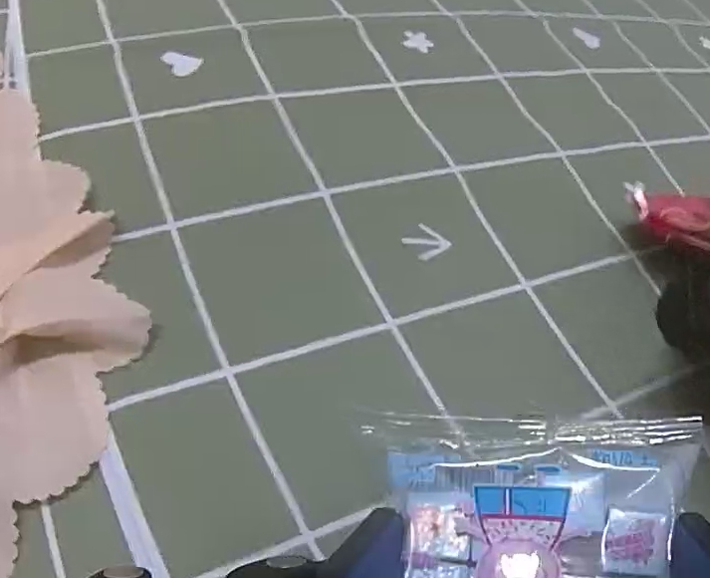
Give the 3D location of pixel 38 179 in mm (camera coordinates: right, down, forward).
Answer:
(-98, -34, 213)

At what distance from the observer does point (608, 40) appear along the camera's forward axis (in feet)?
1.157

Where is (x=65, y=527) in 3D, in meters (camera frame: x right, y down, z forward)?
(-0.070, 0.052, 0.158)

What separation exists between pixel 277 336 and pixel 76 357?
0.055 m

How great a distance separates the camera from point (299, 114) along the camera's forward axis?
0.259 m

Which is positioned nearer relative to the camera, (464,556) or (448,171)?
(464,556)

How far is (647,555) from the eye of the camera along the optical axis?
0.400ft

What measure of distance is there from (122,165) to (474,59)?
0.517 ft

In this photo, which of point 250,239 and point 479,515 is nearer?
point 479,515

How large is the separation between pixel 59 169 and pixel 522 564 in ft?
0.578

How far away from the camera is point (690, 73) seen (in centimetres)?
35.6

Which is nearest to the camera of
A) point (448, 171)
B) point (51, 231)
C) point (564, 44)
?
point (51, 231)

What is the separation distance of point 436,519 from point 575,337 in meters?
0.110

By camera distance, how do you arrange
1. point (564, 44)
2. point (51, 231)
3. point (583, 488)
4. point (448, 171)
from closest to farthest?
point (583, 488) → point (51, 231) → point (448, 171) → point (564, 44)

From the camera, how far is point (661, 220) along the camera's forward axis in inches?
9.70

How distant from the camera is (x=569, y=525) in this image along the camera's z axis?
0.420 feet

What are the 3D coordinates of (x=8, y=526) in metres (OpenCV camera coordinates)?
(-0.083, 0.051, 0.153)

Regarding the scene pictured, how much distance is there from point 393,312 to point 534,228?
67 millimetres

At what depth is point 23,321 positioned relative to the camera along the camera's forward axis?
0.178 m

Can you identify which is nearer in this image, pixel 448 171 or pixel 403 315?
pixel 403 315

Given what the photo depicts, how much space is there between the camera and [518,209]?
255mm

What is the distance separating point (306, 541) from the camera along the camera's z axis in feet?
0.552

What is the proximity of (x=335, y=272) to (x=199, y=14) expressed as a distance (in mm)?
138
